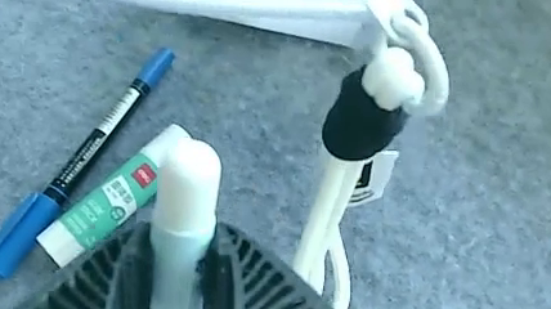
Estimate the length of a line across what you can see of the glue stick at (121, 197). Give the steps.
True span ≈ 1.9 cm
Edges: (106, 180), (133, 211)
Span in the image = √((133 - 106)² + (211 - 180)²) = 41 px
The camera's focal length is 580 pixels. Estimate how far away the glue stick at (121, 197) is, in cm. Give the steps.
Depth = focal length · true span / span in the image = 580 · 1.9 / 41 = 26.9 cm
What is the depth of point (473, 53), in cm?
32.3
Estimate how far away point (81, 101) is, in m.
0.311
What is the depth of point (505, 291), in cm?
25.3
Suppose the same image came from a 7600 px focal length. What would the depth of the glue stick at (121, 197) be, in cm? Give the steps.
Depth = focal length · true span / span in the image = 7600 · 1.9 / 41 = 352.2 cm
